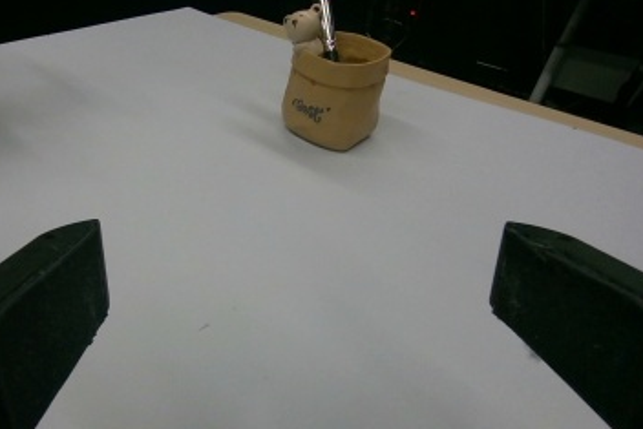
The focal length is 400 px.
the pot depth from viewpoint	30.1 centimeters
the pot width	7.4 centimeters
